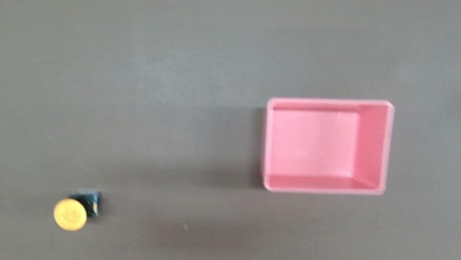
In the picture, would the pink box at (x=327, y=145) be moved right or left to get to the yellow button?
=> left
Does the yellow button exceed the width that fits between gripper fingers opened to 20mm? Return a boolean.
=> true
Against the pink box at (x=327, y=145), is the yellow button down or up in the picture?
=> down
